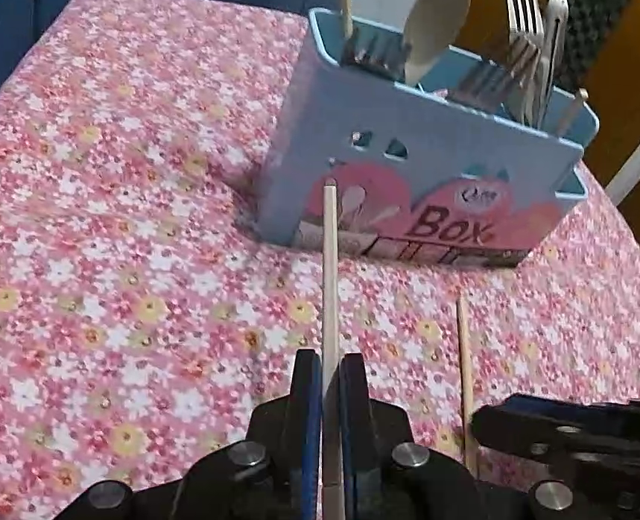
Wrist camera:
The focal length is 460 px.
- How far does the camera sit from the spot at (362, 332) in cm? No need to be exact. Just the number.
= 22
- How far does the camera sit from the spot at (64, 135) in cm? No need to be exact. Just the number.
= 24
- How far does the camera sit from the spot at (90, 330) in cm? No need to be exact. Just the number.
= 18
